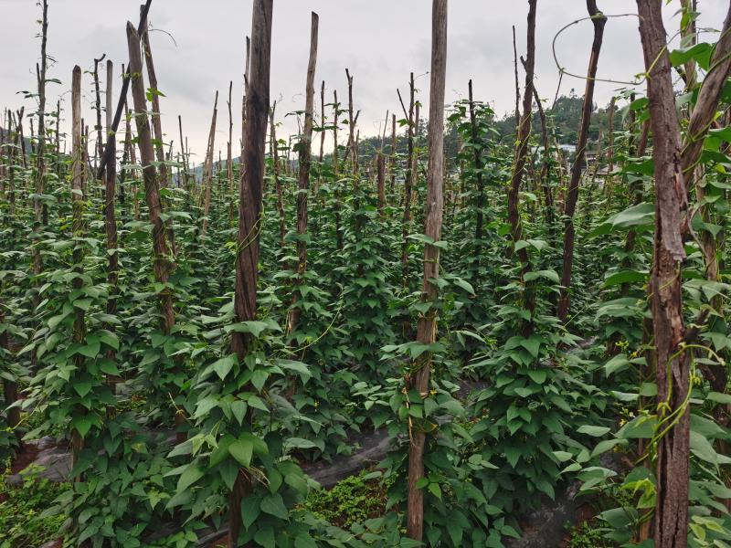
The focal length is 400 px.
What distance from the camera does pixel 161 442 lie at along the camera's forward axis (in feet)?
12.2

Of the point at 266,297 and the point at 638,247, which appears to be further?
the point at 638,247

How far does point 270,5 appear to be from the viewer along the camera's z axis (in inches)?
83.6

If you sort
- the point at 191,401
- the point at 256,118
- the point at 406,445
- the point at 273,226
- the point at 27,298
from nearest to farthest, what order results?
the point at 256,118, the point at 406,445, the point at 191,401, the point at 27,298, the point at 273,226

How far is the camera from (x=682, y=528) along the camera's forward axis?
1.27 meters

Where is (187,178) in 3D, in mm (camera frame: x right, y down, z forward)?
(-4525, -2431, 10297)

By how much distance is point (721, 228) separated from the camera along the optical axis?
164 centimetres

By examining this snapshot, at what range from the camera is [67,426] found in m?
3.32

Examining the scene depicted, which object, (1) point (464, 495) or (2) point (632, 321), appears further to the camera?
(2) point (632, 321)

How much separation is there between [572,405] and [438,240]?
7.96ft

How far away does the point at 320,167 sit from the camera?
16.4 feet

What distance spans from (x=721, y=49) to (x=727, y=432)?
1.53 metres

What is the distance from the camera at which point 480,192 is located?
237 inches

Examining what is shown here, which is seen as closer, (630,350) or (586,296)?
(630,350)

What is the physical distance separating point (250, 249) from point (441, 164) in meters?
1.26

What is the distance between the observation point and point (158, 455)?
11.6 feet

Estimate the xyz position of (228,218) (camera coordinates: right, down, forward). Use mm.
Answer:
(-3138, -1270, 9289)

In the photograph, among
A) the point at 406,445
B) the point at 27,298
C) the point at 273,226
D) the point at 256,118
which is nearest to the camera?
the point at 256,118

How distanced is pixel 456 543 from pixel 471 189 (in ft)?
16.5

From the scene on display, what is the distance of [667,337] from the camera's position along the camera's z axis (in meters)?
1.27

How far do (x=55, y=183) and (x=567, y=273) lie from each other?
8.57m

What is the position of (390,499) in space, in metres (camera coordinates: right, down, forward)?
(0.18, 1.58, 2.83)

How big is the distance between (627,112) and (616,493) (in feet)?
11.1
